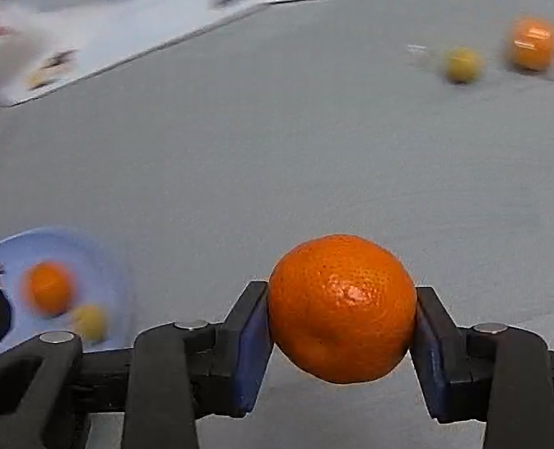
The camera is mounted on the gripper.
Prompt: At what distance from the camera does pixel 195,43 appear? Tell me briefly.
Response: The camera sees pixel 195,43 at a depth of 605 millimetres.

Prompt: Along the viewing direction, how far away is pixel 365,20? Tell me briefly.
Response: From the lens, pixel 365,20 is about 527 millimetres away.

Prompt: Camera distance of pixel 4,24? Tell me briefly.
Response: The camera sees pixel 4,24 at a depth of 654 millimetres.

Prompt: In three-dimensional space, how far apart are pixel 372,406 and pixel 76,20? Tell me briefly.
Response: The actual distance between pixel 372,406 and pixel 76,20 is close to 604 millimetres.

